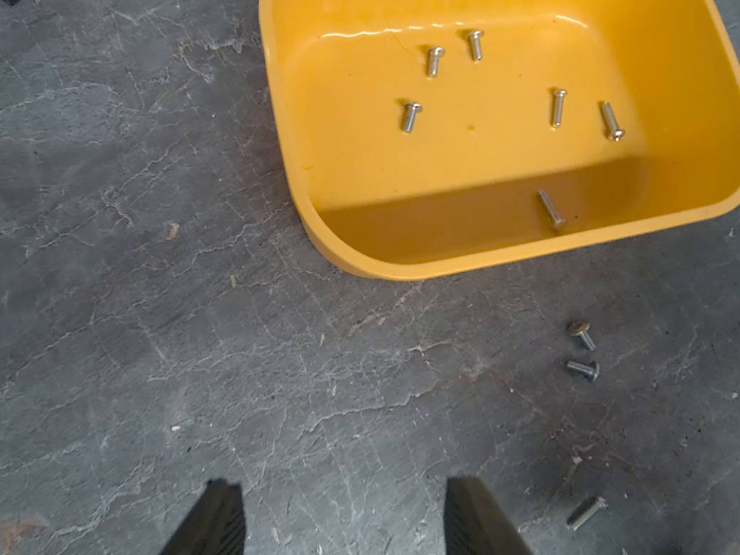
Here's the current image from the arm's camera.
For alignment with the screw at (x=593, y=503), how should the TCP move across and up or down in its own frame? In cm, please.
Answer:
13.3 cm to the right, 13.7 cm down
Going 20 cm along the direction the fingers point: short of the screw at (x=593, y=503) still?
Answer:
No
